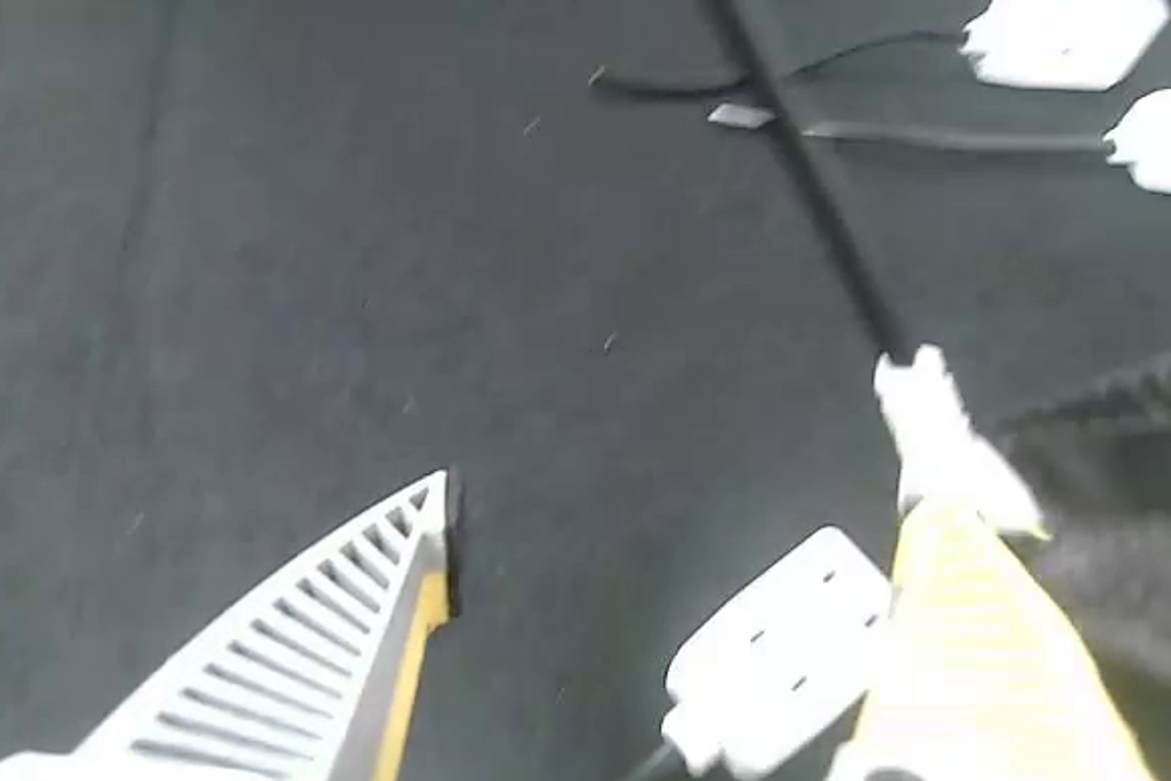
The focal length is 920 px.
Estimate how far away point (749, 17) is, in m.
0.32
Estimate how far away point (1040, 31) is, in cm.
31.6
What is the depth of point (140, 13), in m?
0.31
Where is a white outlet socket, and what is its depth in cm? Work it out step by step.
Location: (771, 648)
Edges: (678, 747), (883, 576)
Apparent size = sqrt((883 - 678)^2 + (747 - 576)^2) = 267 px
Physical size ≈ 6.3 cm
Distance = focal length * physical size / apparent size = 920 * 6.3 / 267 = 21.7 cm
